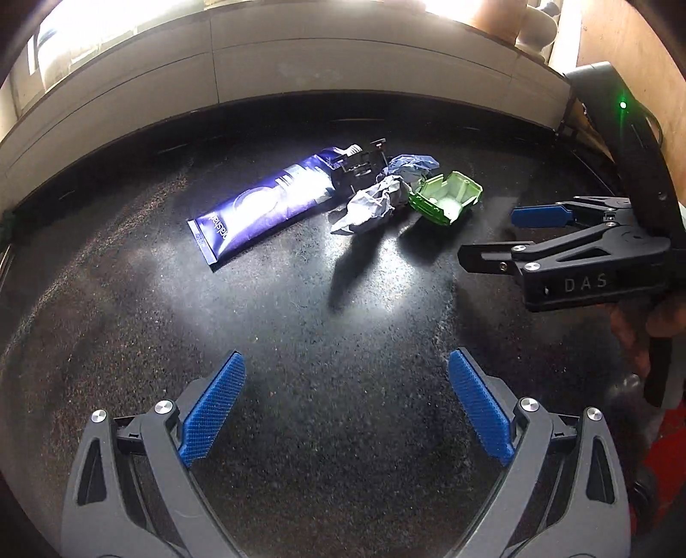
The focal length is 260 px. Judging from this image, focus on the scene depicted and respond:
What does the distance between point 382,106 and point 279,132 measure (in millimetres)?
140

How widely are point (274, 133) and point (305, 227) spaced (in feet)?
0.545

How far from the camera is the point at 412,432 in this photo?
10.8 centimetres

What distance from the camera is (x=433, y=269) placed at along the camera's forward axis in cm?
16.5

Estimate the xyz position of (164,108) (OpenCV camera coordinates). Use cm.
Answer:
(-21.8, -20.6, 21.4)

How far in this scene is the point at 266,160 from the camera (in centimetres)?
22.7

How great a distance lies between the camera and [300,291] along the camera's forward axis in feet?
0.489

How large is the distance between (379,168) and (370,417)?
0.569 ft

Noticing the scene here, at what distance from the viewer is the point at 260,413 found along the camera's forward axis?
0.108 metres

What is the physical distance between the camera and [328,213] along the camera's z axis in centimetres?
18.7

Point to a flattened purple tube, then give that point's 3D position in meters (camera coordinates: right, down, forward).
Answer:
[257, 210], at (-0.059, -0.046, 0.171)

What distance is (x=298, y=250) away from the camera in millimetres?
166

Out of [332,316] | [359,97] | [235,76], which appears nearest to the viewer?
[332,316]

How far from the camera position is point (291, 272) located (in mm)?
156

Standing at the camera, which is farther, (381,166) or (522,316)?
(381,166)

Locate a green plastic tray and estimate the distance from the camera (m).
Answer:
(446, 200), 0.190 m

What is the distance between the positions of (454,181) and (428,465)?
0.206m

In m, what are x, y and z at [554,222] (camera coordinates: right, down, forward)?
(0.167, -0.044, 0.156)

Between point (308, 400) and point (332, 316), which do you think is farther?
point (332, 316)
